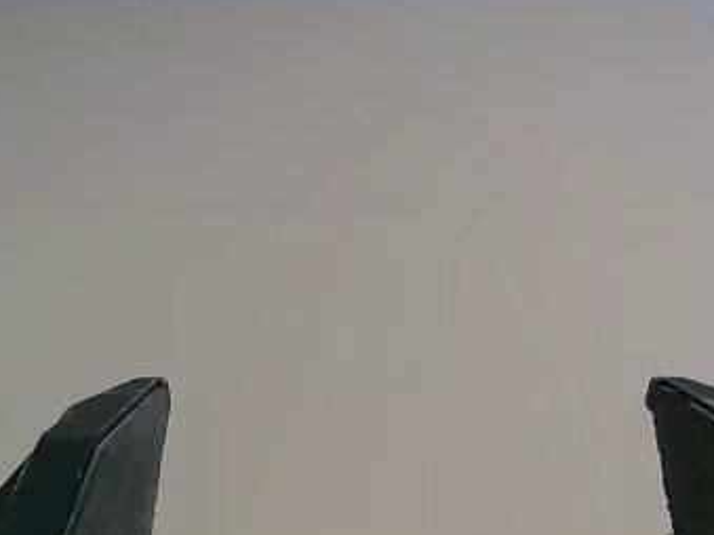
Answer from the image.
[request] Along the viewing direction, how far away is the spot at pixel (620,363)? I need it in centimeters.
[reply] Around 33.5 cm.
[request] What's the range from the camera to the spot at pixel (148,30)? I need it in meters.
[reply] The depth is 0.757 m.
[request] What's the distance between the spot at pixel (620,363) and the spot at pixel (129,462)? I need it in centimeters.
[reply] Best guess: 26.6 cm.
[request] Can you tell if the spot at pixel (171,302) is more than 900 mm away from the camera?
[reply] No.
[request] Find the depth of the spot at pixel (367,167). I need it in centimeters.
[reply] Looks like 51.4 cm.
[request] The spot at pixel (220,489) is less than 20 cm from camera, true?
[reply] No.
